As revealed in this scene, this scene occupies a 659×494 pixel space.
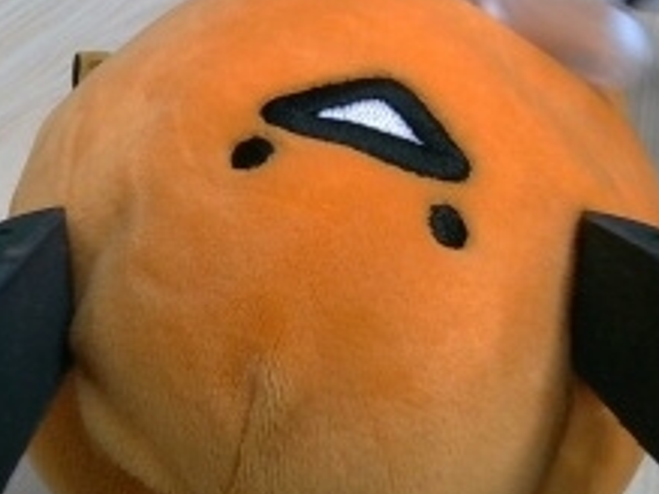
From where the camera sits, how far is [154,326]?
7.8 cm

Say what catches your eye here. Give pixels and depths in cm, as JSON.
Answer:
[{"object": "plush toy", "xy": [332, 293], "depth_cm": 7.8}]

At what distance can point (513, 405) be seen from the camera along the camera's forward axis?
0.270 feet

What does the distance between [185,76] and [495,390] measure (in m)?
0.06

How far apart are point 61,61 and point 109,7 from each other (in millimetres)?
42

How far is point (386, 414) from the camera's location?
0.07 m

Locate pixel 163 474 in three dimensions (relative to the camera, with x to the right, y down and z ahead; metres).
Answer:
(-0.020, 0.027, 0.078)

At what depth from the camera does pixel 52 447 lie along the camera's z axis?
0.09 metres

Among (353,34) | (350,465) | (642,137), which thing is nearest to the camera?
(350,465)

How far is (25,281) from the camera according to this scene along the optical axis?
7.3 centimetres

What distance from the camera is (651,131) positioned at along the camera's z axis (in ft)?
0.92

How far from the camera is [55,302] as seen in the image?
82 mm

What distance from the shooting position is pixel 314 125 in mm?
87

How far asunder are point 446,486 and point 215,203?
0.04 m

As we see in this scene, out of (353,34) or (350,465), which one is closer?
(350,465)

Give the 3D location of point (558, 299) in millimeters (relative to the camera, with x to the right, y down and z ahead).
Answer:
(30, 7, 92)

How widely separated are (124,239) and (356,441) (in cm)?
3.8
